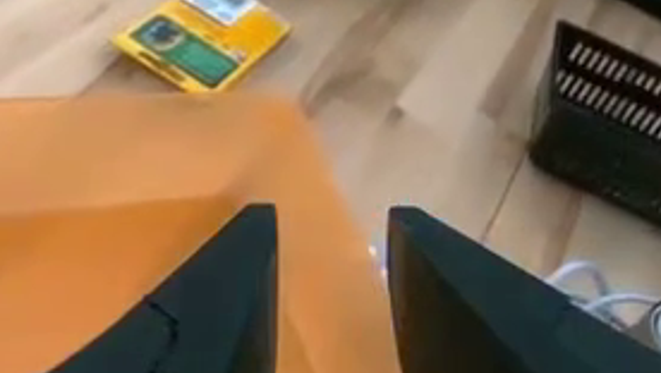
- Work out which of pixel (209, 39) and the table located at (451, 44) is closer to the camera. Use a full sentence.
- From the camera's viewpoint, the closer of pixel (209, 39) and the table located at (451, 44) is pixel (209, 39).
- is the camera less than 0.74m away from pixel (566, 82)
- yes
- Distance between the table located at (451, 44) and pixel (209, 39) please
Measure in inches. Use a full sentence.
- A straight line from the table located at (451, 44) to pixel (209, 39) would be 8.1in long.
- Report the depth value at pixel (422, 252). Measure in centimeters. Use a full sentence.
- From where the picture was taken, pixel (422, 252) is about 9.3cm away.
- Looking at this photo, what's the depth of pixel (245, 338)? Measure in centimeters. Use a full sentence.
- From the lens, pixel (245, 338) is about 7.2cm away.
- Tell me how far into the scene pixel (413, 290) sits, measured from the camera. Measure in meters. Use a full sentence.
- Pixel (413, 290) lies at roughly 0.096m from the camera.
